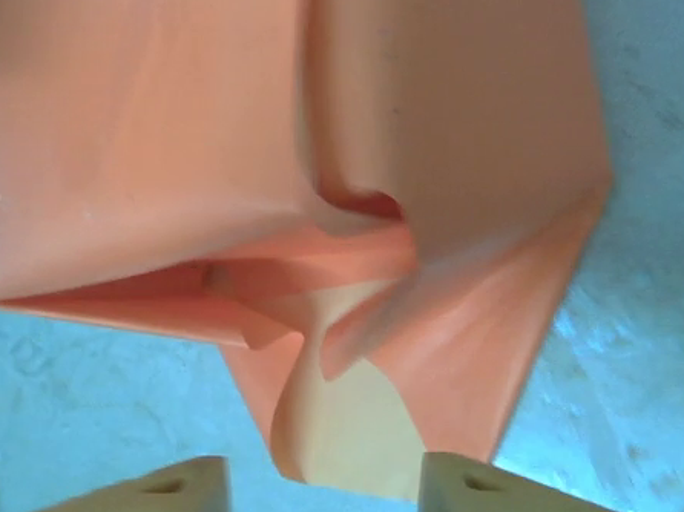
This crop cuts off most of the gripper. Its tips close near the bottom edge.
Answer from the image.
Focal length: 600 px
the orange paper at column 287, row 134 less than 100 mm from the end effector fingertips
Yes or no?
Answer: Yes.
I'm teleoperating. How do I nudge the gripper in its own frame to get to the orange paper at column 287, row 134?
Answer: Left 7 mm / up 54 mm / forward 11 mm.
